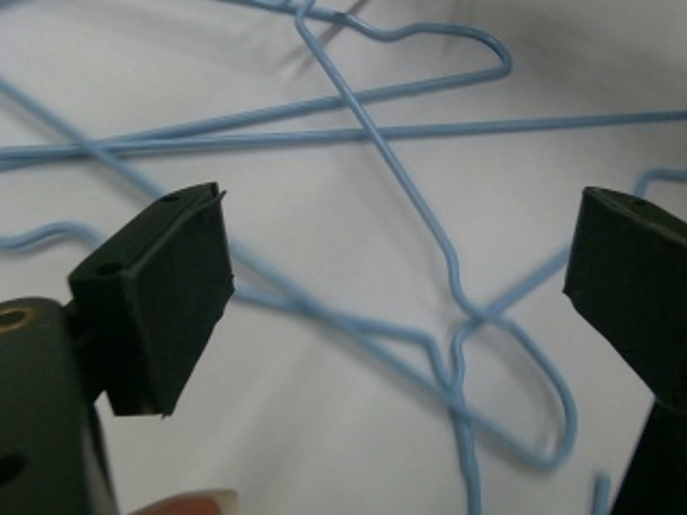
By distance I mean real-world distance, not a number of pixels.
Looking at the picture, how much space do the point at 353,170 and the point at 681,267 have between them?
0.157 metres

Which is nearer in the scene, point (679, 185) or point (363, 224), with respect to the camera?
point (363, 224)

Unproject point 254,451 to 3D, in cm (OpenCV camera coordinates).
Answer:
(-3.1, 6.9, 16.8)

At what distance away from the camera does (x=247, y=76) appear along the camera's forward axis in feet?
0.739

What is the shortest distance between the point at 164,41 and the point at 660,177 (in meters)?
0.260

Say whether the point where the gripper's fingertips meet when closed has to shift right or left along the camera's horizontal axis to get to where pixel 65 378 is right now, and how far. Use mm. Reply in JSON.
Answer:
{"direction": "left", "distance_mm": 47}

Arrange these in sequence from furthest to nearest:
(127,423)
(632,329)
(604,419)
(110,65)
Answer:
(110,65), (604,419), (127,423), (632,329)

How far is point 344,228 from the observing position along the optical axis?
204mm

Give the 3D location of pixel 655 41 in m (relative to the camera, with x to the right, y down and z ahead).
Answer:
(0.191, -0.132, 0.271)

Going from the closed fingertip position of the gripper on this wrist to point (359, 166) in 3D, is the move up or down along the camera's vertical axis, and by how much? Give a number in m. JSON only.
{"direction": "up", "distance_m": 0.037}

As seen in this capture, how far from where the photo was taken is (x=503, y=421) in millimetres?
182

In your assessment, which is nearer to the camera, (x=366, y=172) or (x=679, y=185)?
(x=366, y=172)

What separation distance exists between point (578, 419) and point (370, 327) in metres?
0.095

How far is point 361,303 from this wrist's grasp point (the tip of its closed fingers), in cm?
8.9

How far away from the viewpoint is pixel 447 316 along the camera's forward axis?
0.195 m

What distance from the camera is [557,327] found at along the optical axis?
0.654 feet

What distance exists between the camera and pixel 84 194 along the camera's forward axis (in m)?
0.195

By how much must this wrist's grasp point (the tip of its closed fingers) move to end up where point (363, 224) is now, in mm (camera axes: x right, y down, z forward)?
(-2, -10, 98)

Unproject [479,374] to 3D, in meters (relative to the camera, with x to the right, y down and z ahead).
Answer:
(0.056, 0.048, 0.188)

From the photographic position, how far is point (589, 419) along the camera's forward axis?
0.612ft

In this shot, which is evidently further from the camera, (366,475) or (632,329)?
(366,475)

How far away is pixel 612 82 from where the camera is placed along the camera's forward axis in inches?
10.04

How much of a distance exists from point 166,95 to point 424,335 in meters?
0.157

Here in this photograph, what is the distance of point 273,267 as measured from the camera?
193mm

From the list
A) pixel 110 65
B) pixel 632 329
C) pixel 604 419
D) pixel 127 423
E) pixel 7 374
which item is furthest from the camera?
pixel 110 65

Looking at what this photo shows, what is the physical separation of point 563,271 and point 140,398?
18.9cm

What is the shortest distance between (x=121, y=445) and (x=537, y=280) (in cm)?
17.8
